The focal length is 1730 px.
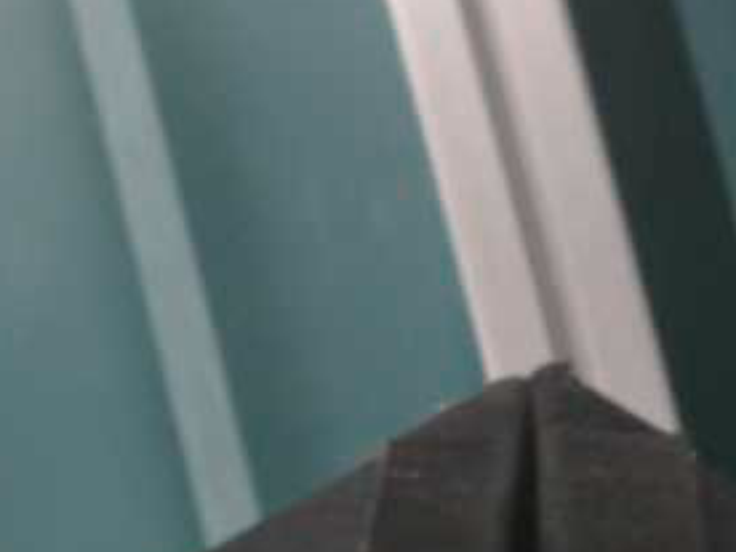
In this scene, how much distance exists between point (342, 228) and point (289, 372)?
32 millimetres

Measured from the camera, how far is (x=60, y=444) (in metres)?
0.365

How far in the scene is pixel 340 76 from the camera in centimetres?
36.5

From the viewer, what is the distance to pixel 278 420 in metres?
0.360

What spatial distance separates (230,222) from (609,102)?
8.2cm

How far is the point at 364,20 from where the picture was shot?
1.199 ft

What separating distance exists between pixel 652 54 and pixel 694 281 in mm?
47

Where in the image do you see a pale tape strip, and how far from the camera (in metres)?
(121, 129), 0.371 metres

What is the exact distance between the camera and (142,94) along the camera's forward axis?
37.1cm

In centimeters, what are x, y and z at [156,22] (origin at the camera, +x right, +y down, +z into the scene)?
(-4.4, -5.3, 37.2)

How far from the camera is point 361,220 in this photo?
0.362m

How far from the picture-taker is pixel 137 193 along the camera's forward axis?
0.369 m

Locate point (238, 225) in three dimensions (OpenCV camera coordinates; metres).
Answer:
(-0.027, -0.010, 0.366)

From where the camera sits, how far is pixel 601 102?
1.170 ft

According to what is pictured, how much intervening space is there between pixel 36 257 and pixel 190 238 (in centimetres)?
3.3

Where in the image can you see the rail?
[484,78]
